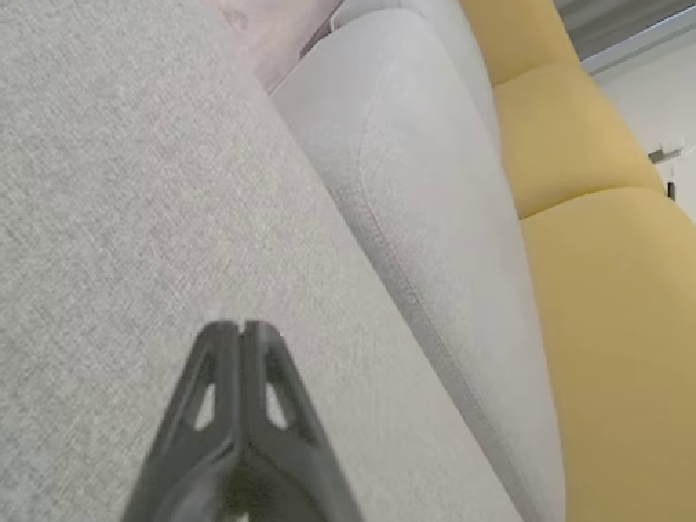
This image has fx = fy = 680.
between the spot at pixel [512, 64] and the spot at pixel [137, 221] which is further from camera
The spot at pixel [512, 64]
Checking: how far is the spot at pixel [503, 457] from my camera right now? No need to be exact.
739 millimetres
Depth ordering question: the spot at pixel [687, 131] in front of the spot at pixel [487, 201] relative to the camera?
No
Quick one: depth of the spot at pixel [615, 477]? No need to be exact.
948 millimetres
